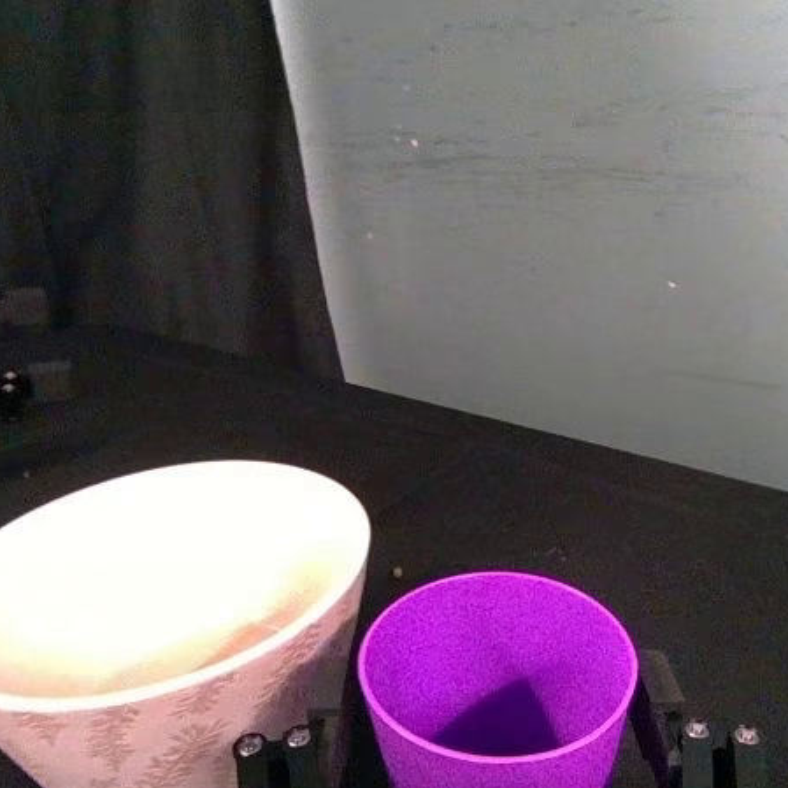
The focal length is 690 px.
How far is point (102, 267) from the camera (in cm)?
82.4
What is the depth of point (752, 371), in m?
0.667
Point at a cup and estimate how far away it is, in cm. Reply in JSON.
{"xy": [165, 613], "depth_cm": 27.8}
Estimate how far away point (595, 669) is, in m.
0.152
